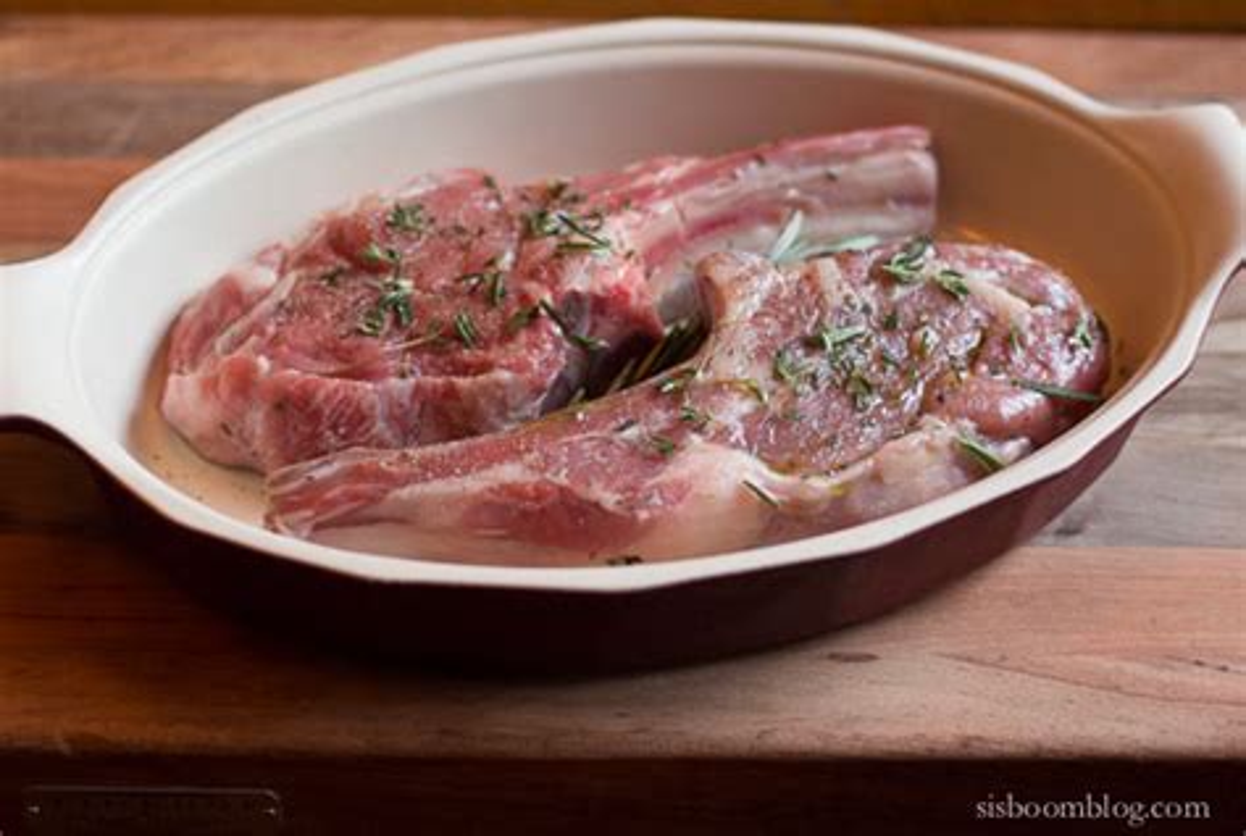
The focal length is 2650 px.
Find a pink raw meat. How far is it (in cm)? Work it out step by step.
Pixel: (750, 421)
Edges: (277, 524), (1097, 327)
Size in pixels = sqrt((1097 - 277)^2 + (524 - 327)^2) = 843 px
True size: about 19.0 cm
Distance from the camera = focal length * true size / size in pixels = 2650 * 19.0 / 843 = 59.7 cm
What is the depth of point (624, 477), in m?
0.58
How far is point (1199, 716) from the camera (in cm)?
56.2
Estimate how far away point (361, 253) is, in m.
0.65
